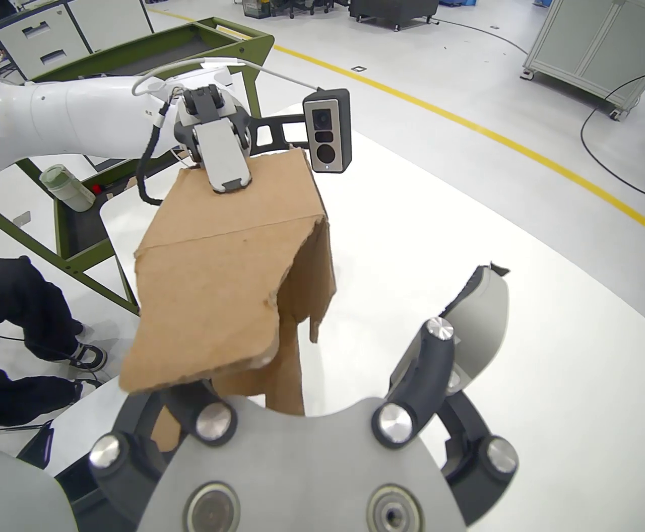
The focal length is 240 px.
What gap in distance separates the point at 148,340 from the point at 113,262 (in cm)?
140.8

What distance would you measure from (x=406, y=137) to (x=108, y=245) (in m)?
1.901

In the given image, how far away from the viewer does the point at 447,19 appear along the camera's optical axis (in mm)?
3504

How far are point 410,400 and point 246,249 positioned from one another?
2.69 inches

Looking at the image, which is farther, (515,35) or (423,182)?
(515,35)

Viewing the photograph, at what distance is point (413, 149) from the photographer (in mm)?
1669

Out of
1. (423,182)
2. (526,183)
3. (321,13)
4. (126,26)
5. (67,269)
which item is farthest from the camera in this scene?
(321,13)

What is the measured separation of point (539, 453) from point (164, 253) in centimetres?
44.7

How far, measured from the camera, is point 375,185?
19.53 inches

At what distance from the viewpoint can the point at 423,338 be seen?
0.075m

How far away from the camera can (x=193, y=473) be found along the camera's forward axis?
0.159 ft

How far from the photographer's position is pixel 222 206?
114 mm

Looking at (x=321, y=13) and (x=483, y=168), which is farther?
(x=321, y=13)

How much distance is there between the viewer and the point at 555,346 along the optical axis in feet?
1.032

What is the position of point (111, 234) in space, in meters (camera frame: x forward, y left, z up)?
(0.472, 0.394, 0.049)

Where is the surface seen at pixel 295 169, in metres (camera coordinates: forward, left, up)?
(0.132, 0.008, 0.049)

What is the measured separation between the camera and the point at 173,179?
0.553m

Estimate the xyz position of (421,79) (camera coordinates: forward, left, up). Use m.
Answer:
(2.265, -1.116, 1.777)

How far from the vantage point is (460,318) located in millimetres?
79

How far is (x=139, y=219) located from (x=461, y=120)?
2297 millimetres

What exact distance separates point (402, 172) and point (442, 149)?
57.92 inches

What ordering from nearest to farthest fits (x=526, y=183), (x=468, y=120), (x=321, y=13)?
(x=526, y=183) < (x=468, y=120) < (x=321, y=13)

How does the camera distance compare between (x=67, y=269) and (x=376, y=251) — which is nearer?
(x=376, y=251)
